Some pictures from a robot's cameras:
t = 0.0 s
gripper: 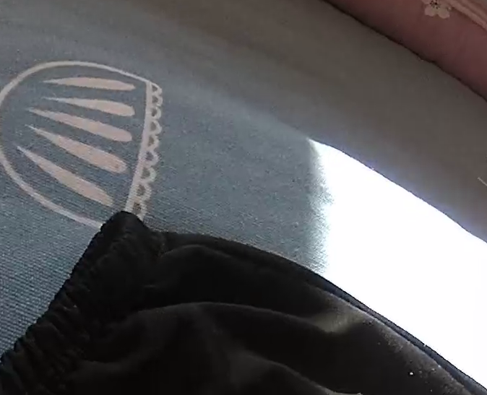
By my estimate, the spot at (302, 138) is 0.32 m from the camera.
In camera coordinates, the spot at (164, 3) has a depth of 0.36 m.
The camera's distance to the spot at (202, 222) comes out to 0.24 m.
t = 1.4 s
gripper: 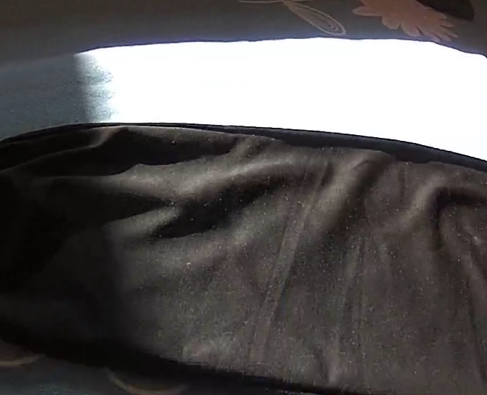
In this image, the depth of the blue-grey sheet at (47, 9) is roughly 0.50 m.
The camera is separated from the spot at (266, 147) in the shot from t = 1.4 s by 0.38 m.
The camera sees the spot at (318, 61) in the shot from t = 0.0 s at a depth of 0.41 m.
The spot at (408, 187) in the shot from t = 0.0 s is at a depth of 0.35 m.
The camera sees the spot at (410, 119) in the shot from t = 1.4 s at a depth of 0.44 m.
